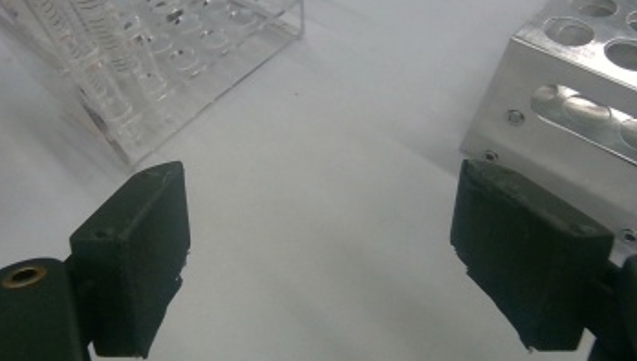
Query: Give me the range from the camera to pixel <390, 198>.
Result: 20.9 cm, roughly.
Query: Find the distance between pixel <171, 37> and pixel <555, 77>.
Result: ~17.5 cm
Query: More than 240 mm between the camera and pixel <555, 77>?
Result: No.
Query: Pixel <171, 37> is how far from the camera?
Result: Its depth is about 19.9 cm.
